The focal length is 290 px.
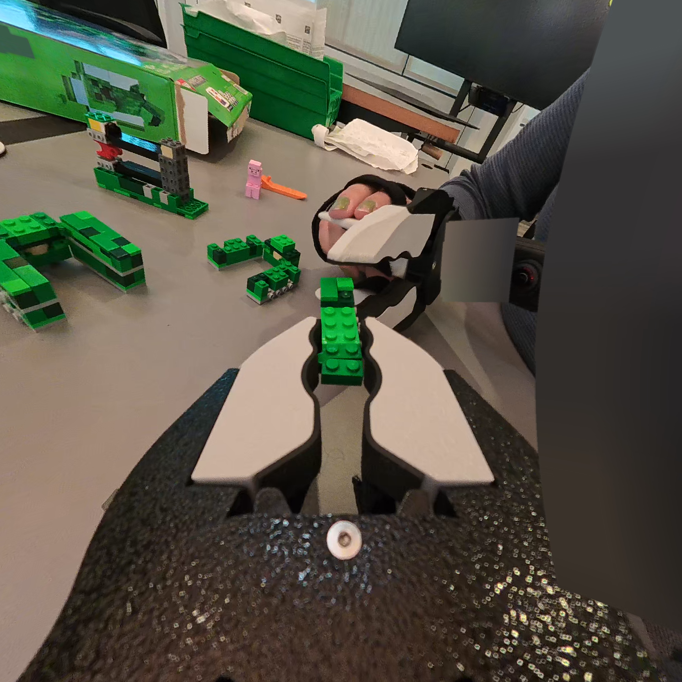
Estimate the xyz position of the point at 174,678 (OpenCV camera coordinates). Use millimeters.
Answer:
(-21, 43, 36)

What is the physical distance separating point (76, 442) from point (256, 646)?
151 millimetres

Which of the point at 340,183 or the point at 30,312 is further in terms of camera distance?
the point at 340,183

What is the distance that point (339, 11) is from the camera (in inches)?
120.27

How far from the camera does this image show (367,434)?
0.240 feet

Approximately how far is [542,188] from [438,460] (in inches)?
15.41

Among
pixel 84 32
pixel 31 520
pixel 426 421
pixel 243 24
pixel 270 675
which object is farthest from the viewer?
pixel 243 24

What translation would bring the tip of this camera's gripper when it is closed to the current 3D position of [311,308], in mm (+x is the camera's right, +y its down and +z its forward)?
(-26, -19, 107)

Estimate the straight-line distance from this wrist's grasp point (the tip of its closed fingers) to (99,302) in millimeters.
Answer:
171

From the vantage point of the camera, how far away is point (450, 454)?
0.224 ft

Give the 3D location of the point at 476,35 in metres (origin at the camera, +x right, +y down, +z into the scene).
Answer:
(0.970, -2.182, 2.043)

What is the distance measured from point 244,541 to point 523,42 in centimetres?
318.2

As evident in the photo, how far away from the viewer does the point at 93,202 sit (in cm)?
26.5

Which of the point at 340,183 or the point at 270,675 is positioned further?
the point at 340,183

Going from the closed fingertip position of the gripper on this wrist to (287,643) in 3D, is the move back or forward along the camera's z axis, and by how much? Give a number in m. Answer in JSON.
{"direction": "back", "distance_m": 0.105}

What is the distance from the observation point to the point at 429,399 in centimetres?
8.4

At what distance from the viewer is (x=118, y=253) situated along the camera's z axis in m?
0.184

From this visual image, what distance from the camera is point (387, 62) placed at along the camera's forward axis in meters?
3.219

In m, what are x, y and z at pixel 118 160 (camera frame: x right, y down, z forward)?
(-0.219, -0.178, 0.282)

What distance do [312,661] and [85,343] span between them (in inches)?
8.04

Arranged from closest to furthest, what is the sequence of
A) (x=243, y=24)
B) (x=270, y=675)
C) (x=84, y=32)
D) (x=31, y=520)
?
(x=270, y=675) < (x=31, y=520) < (x=84, y=32) < (x=243, y=24)

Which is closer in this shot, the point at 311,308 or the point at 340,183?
the point at 311,308

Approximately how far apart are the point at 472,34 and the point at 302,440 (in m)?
3.113

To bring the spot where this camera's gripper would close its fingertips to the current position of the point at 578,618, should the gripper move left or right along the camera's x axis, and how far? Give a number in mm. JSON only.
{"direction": "right", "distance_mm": 35}

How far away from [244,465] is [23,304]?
7.01 inches

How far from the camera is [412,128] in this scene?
810 millimetres

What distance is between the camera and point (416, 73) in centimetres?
323.6
